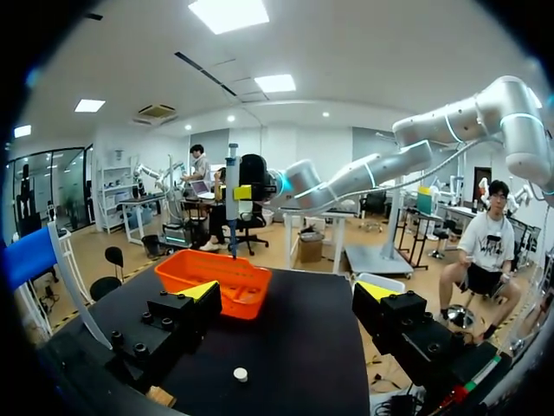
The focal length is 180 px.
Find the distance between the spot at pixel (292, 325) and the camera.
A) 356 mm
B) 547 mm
A) 356 mm
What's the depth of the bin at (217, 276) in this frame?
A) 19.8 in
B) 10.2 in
A) 19.8 in
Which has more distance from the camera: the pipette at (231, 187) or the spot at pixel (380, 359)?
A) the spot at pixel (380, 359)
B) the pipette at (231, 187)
A) the spot at pixel (380, 359)
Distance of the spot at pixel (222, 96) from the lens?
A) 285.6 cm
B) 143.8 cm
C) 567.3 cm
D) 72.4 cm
A) 285.6 cm
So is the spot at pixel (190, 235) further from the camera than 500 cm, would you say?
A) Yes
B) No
B) No
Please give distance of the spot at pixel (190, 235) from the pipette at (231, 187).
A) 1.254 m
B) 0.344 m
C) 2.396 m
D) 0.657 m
C) 2.396 m
